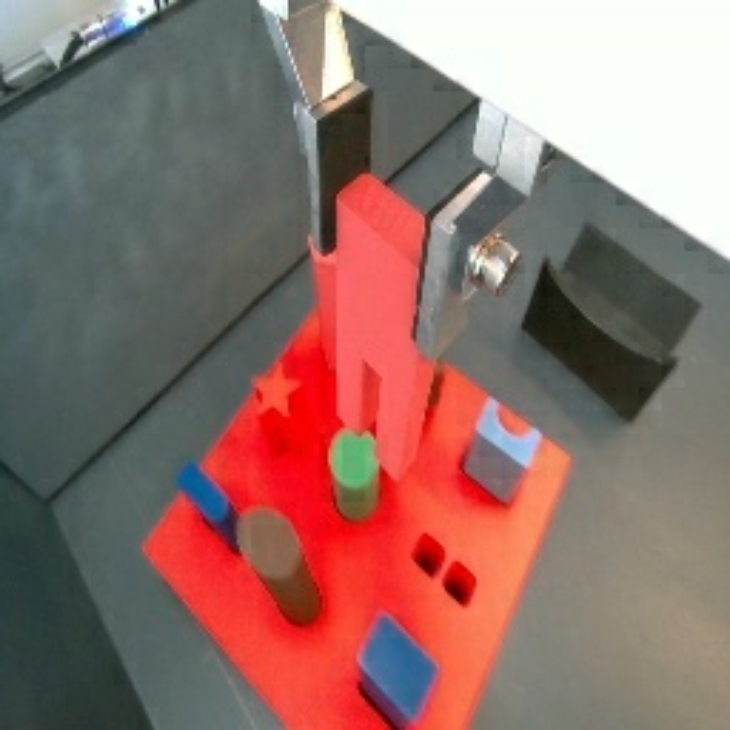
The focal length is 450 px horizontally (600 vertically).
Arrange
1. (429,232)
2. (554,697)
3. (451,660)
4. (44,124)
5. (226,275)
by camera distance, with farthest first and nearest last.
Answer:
(226,275), (44,124), (554,697), (451,660), (429,232)

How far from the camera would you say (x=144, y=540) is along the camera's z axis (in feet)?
1.228

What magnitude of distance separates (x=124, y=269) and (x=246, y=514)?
10.51 inches

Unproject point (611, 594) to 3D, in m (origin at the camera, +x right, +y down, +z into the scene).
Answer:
(0.199, 0.132, 0.344)

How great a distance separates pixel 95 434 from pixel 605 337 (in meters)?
0.454

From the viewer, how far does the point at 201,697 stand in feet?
1.064

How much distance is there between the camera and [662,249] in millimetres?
486

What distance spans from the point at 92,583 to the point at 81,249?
0.696 feet

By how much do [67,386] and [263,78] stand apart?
11.42 inches

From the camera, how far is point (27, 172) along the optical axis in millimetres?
362

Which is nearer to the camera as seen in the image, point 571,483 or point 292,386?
point 292,386

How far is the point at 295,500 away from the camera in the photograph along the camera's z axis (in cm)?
33.2

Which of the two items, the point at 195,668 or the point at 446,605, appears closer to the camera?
the point at 446,605

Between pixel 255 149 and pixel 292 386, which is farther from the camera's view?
pixel 255 149

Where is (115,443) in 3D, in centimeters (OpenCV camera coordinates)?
(-22.4, 5.2, 41.2)

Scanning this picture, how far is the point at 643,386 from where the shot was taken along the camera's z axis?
37.3cm

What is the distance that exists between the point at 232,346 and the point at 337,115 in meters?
0.342

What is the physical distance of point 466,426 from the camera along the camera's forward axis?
35.2cm

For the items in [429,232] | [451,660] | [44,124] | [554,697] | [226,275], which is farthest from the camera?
[226,275]

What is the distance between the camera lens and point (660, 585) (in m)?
0.345

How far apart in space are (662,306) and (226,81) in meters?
0.454

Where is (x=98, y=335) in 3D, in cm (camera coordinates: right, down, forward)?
(-23.1, -2.2, 39.7)

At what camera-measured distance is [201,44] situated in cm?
42.1
